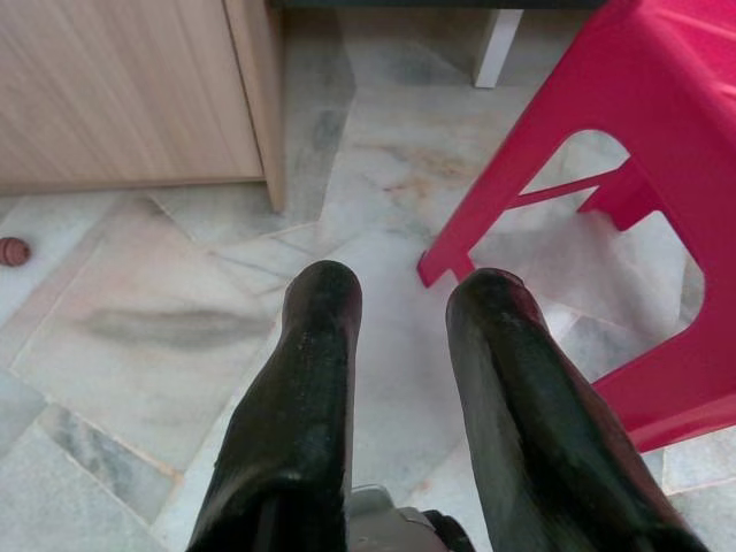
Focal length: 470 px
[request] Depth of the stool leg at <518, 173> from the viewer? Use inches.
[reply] 16.9
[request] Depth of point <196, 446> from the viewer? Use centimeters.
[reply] 57.4
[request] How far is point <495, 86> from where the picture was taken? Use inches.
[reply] 34.7
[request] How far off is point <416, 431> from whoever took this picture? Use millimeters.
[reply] 598
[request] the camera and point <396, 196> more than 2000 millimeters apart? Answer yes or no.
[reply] No.
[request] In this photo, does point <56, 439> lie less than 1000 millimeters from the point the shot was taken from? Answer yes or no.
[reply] Yes.
